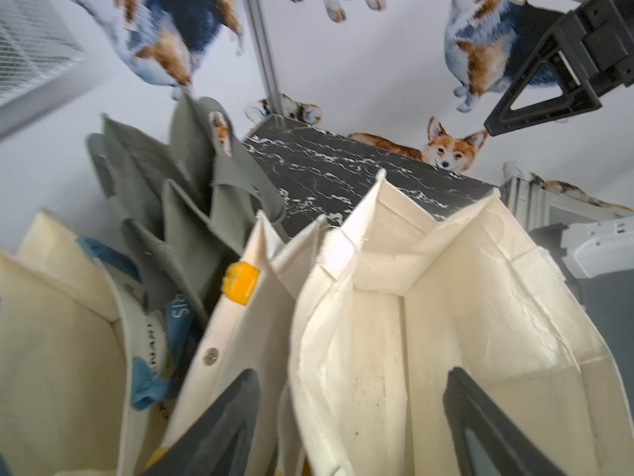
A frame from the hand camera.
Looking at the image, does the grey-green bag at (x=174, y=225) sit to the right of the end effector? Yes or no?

No

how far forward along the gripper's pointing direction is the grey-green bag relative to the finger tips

About 17.0 cm

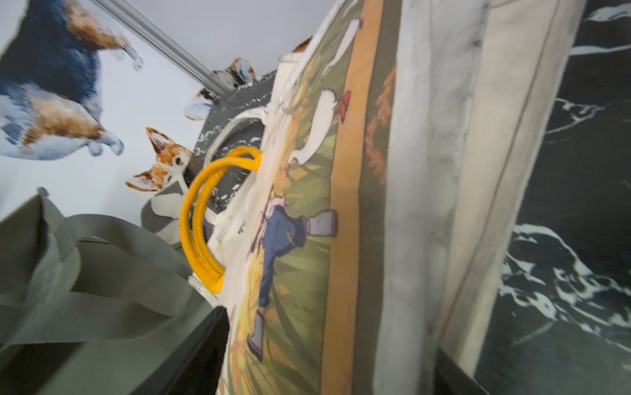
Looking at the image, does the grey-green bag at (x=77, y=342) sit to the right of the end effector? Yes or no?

No

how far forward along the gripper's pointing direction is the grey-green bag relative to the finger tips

About 6.8 cm

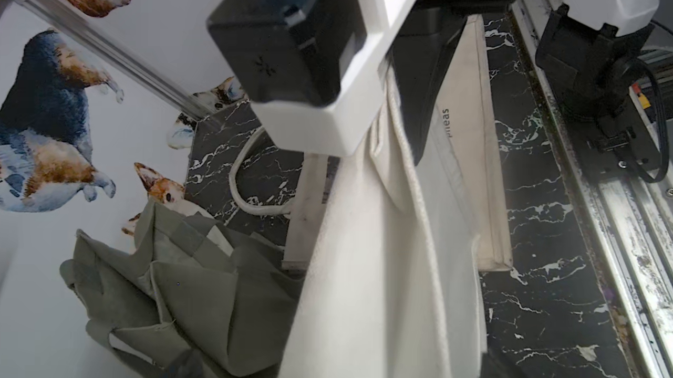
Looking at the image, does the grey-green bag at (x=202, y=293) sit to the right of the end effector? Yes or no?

No

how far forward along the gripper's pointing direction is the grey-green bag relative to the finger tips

About 19.5 cm

